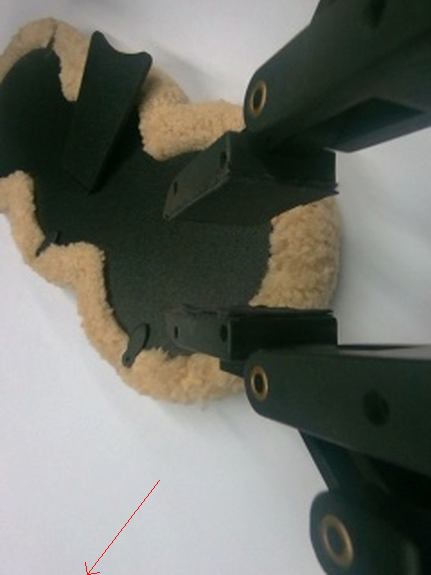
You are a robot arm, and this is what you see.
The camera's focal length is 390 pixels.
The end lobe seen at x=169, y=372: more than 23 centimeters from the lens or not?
No
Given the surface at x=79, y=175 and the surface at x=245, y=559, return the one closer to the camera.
The surface at x=245, y=559
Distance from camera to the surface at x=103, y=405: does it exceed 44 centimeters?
No
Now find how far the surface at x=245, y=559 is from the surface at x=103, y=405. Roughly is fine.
11 centimeters
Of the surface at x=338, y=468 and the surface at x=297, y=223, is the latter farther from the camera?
Yes
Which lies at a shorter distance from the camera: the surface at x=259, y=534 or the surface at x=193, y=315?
The surface at x=193, y=315
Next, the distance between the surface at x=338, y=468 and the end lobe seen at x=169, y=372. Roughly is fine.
10 centimeters
